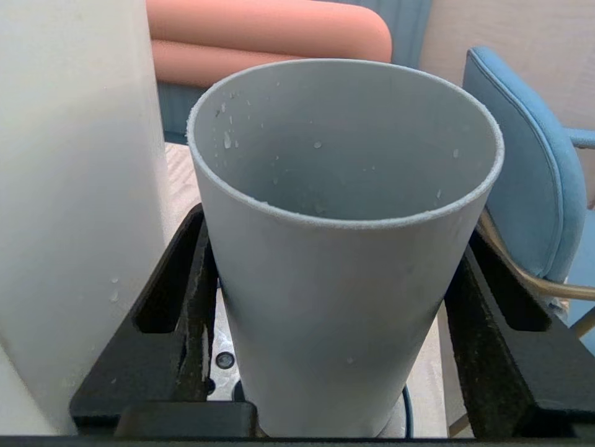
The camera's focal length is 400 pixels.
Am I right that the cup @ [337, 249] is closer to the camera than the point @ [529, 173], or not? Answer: yes
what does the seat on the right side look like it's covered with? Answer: it looks like it's covered in blue fabric or a leather-like upholstery.
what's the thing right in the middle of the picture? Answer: it's a grey cup with an open top.
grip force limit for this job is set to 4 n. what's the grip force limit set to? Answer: the grip force limit is set to 4 n.
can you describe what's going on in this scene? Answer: a grey cup with a few water droplets inside sits between two black gripper fingers. behind it there's a padded pinkish-orange cushion shape against a blue backing, and a blue upholstered chair with metal framing is on the right. a smooth whitish surface fills the left side.
